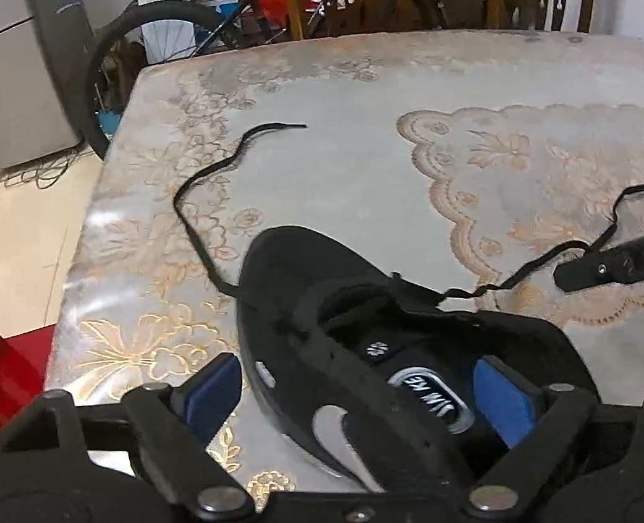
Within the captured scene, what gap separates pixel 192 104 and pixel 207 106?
0.024 metres

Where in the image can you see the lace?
[178,198]

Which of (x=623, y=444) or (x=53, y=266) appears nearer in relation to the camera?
(x=623, y=444)

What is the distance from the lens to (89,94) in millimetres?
1396

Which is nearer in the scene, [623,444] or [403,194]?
[623,444]

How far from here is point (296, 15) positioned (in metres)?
1.061

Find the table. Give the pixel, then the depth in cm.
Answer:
(469, 78), 53.0 cm

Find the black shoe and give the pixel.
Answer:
[297,287]

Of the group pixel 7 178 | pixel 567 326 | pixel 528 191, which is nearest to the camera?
pixel 567 326

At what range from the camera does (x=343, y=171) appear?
1.379 feet

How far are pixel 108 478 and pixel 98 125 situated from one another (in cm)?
170.0

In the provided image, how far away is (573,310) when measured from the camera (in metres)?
0.299

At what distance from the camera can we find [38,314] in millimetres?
1300

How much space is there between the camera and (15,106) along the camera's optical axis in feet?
5.275

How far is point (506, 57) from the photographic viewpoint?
0.571 meters

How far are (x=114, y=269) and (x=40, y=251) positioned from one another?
4.704 feet

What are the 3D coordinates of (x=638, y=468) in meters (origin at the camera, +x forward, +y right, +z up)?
(0.054, 0.049, -0.033)

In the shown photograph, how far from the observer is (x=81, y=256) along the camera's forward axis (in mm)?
374

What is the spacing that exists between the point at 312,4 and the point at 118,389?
1.336 meters

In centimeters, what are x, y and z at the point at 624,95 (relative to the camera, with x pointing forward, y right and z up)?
(50.1, 41.3, 22.9)
